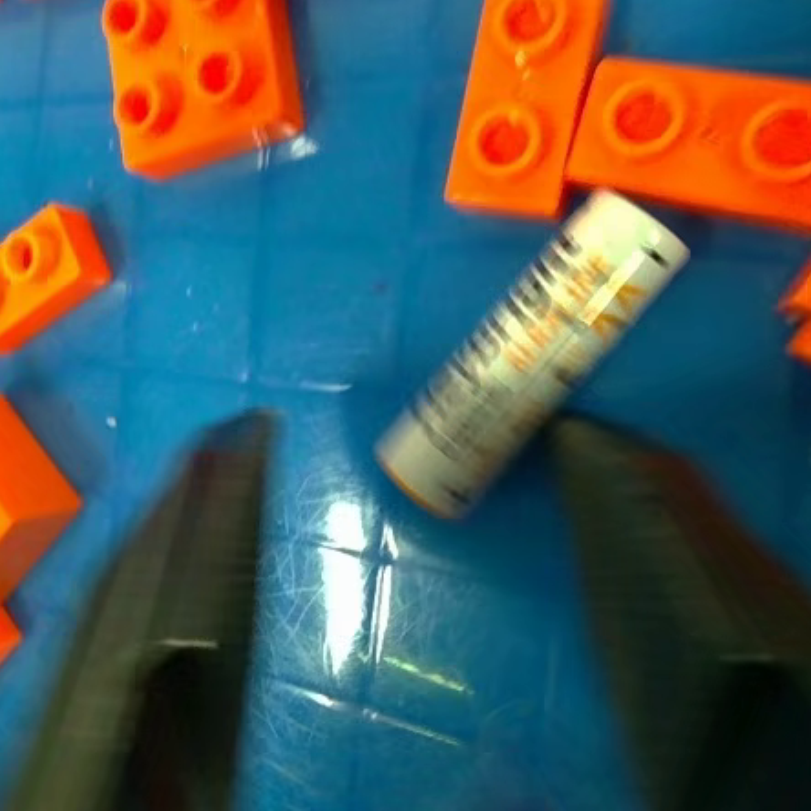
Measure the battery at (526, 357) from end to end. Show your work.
Actual span ≈ 5.1 cm
Edges: (408, 494), (649, 215)
Span in the image = sqrt((649 - 408)^2 + (494 - 215)^2) = 369 px
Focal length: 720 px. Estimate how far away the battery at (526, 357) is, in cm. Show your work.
Depth = focal length * actual span / span in the image = 720 * 5.1 / 369 = 10.0 cm
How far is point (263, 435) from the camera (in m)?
0.10
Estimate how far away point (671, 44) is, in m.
0.10
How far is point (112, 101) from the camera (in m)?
0.14
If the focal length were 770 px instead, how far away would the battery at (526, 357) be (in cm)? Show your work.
Depth = focal length * actual span / span in the image = 770 * 5.1 / 369 = 10.6 cm
